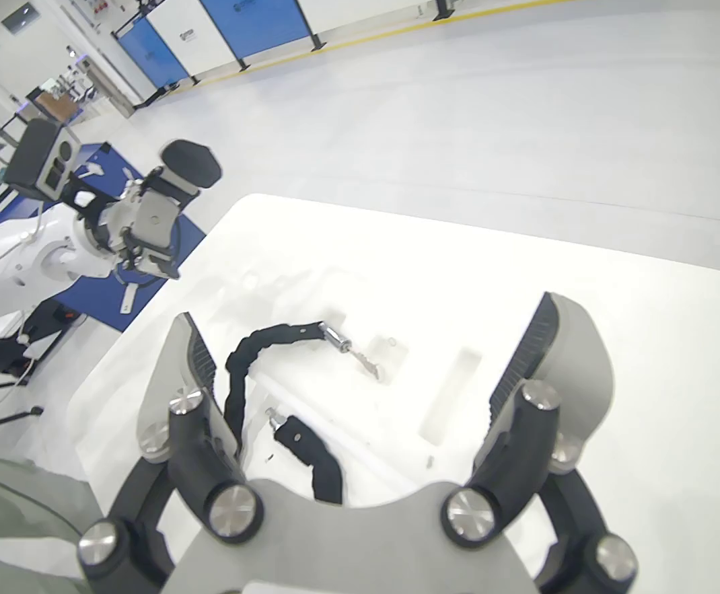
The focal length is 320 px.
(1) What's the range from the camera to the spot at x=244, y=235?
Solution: 67 centimetres
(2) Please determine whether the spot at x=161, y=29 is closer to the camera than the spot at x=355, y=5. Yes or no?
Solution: no
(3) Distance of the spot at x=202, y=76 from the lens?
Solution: 455 centimetres
